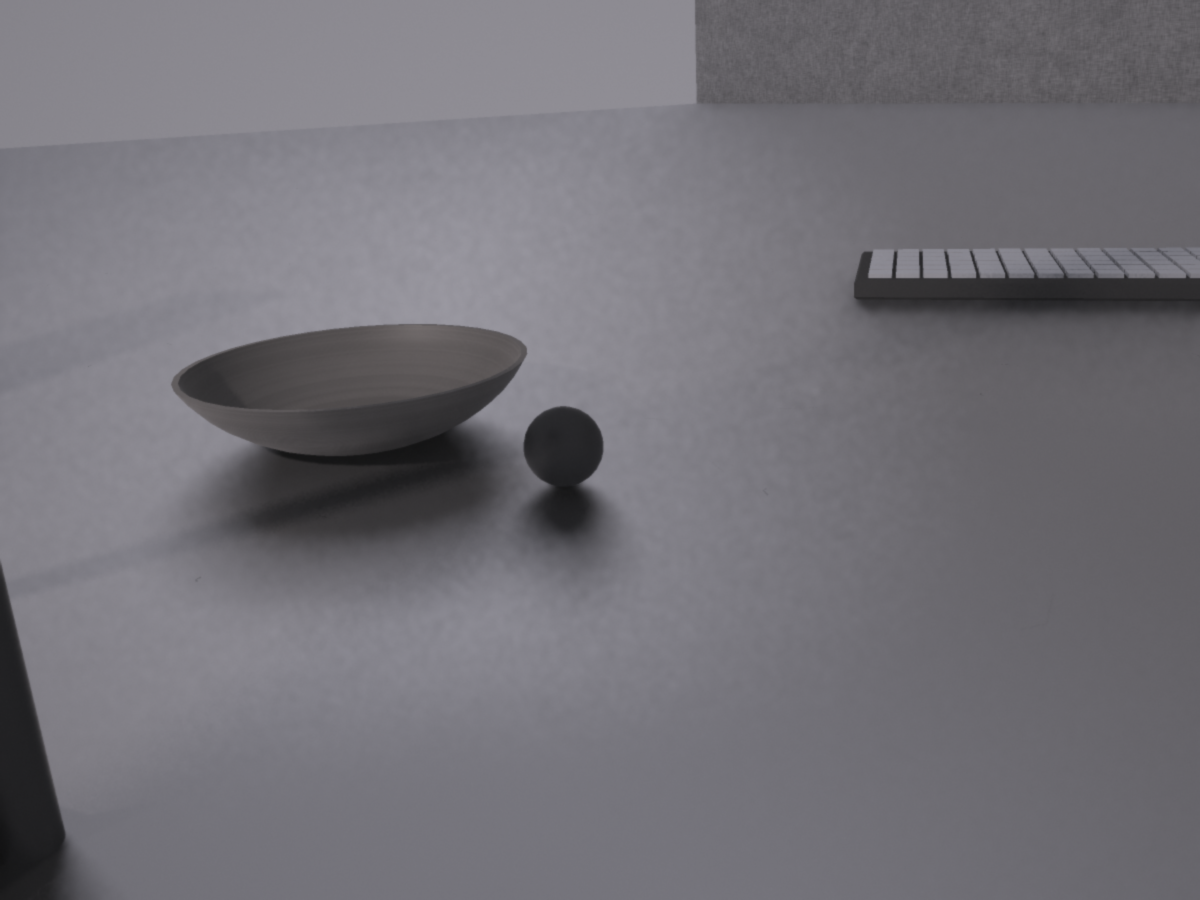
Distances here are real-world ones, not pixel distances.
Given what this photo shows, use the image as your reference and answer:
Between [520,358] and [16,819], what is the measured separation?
1.059 feet

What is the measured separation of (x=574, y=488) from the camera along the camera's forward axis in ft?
1.50

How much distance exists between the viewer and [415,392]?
0.59m

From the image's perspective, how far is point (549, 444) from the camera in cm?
44.2

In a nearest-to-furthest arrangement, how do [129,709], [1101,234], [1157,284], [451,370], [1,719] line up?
[1,719]
[129,709]
[451,370]
[1157,284]
[1101,234]

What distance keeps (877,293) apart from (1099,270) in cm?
15.0

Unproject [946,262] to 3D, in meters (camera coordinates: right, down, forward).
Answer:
(0.262, -0.142, 0.841)

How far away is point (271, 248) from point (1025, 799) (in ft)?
3.54

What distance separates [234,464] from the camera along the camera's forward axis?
50.8 cm

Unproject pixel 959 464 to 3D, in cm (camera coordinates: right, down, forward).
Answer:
(15.0, 0.6, 46.4)

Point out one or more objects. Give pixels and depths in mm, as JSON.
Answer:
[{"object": "bowl", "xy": [351, 382], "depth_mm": 598}]

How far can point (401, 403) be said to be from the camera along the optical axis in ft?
1.53

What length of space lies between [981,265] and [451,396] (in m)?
0.48

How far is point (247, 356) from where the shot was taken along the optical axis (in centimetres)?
58.0

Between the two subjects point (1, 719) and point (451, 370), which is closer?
point (1, 719)

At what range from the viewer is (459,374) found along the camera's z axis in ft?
1.92

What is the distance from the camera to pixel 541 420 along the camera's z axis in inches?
17.66

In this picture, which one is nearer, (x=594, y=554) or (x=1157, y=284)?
(x=594, y=554)
